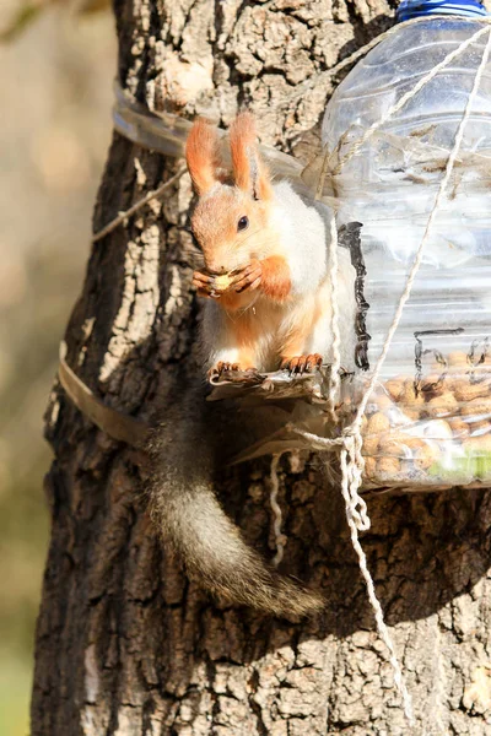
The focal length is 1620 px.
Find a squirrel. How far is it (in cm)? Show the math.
Position in the image: (243, 336)
Endpoints: (221, 594), (251, 115)
Size in pixels = sqrt((251 - 221)**2 + (594 - 115)**2) = 480 px
True size ~ 30.0 cm
Distance from the camera = focal length * true size / size in pixels = 1620 * 30.0 / 480 = 101.2 cm
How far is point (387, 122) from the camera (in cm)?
102.5
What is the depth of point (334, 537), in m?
1.087
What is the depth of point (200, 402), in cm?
111.3
